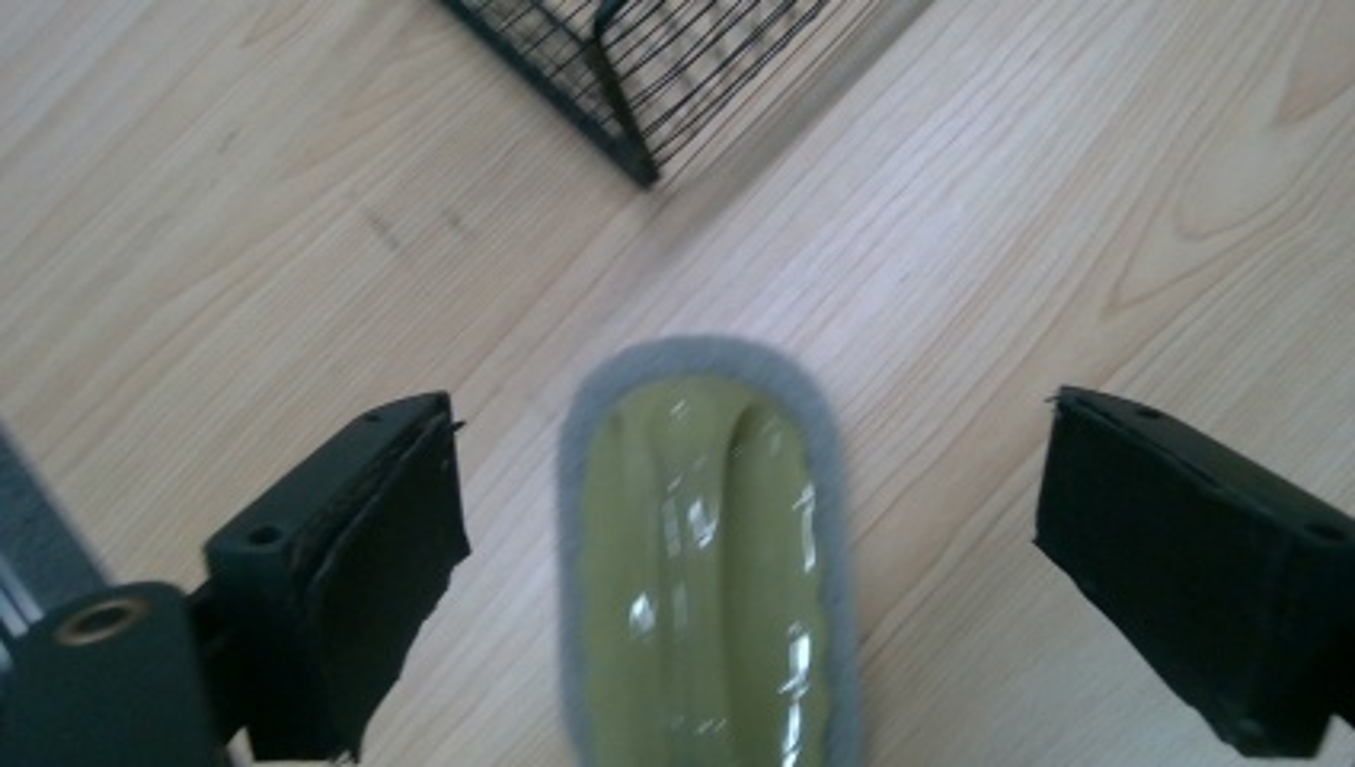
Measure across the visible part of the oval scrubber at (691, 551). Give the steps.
Physical size ≈ 8.2 cm
Endpoints: (562, 554), (840, 549)
Size in pixels = √((840 - 562)² + (554 - 549)²) = 278 px
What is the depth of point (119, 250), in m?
0.25
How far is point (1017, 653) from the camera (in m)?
0.18
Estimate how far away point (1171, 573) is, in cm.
7.5
